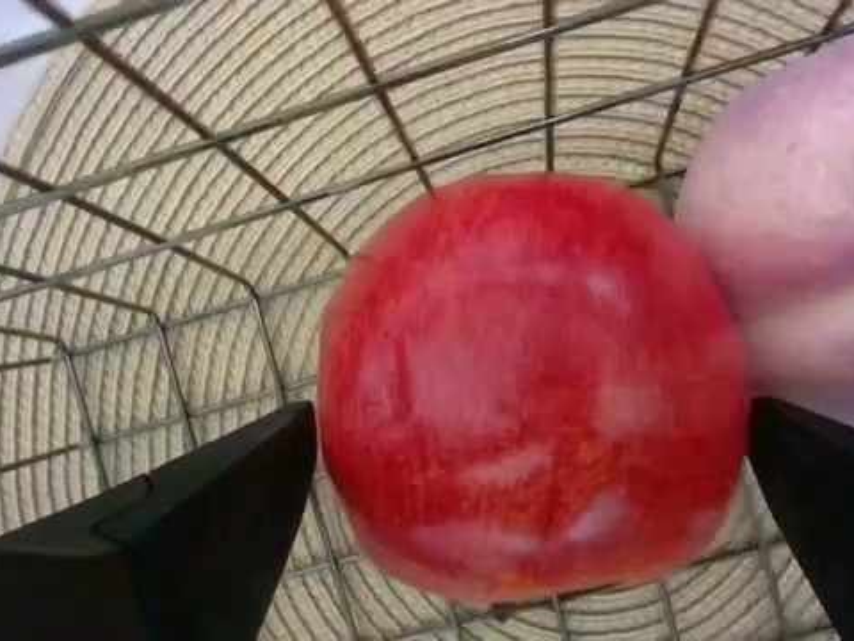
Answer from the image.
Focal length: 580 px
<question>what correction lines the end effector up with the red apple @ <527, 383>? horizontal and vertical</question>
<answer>left: 0.1 inches, then up: 0.8 inches</answer>
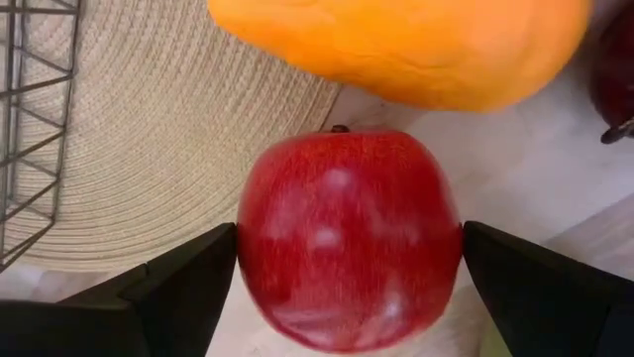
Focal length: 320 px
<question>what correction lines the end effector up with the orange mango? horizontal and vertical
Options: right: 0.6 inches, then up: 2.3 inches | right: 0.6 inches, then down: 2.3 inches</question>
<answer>right: 0.6 inches, then up: 2.3 inches</answer>
